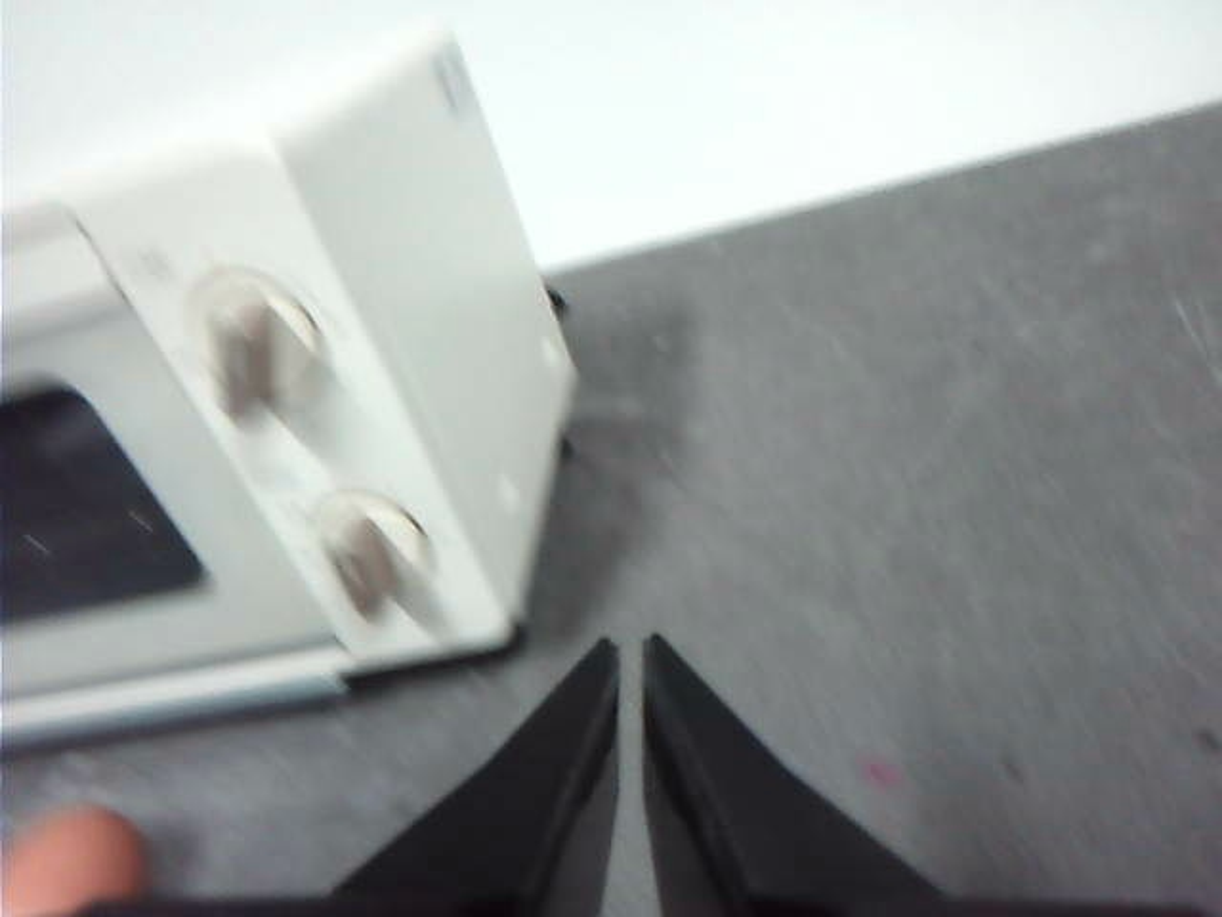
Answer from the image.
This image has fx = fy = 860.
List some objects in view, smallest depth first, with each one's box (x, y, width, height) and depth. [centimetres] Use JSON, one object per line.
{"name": "white toaster oven", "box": [0, 29, 575, 712], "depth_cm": 24.7}
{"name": "orange round object", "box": [2, 806, 143, 111], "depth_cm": 26.8}

